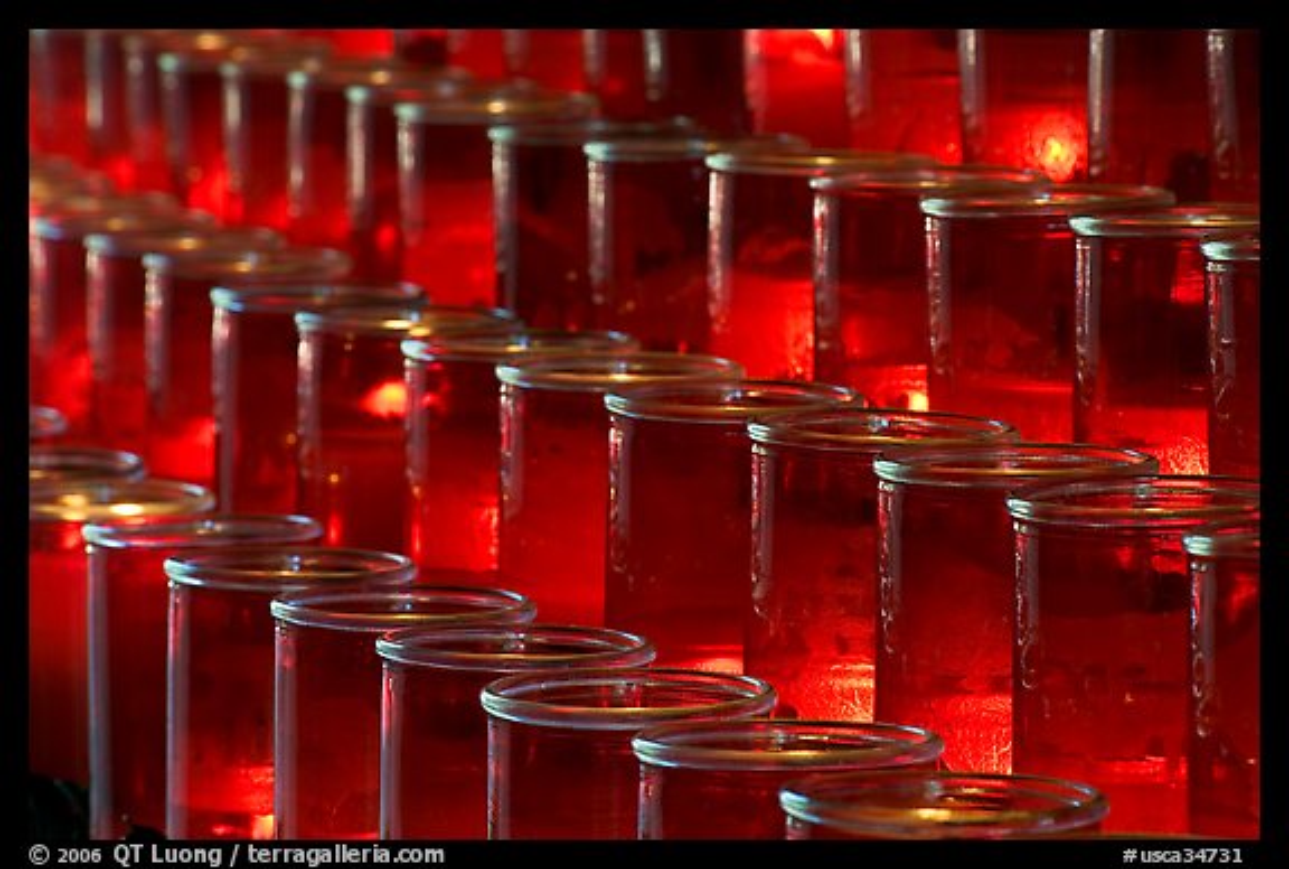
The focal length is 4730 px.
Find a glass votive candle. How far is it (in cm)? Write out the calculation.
Location: (1111, 632)
Edges: (1106, 825), (1120, 480)
Apparent size = √((1120 - 1106)² + (825 - 480)²) = 345 px
Actual size ≈ 7.6 cm
Distance = focal length × actual size / apparent size = 4730 × 7.6 / 345 = 104.2 cm
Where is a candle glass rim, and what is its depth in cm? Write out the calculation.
Location: (786, 746)
Edges: (632, 744), (943, 746)
Apparent size = √((943 - 632)² + (746 - 744)²) = 311 px
Actual size ≈ 6.7 cm
Distance = focal length × actual size / apparent size = 4730 × 6.7 / 311 = 101.9 cm
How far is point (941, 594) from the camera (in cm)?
108.3
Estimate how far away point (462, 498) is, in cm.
128.7
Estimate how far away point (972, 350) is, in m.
1.18
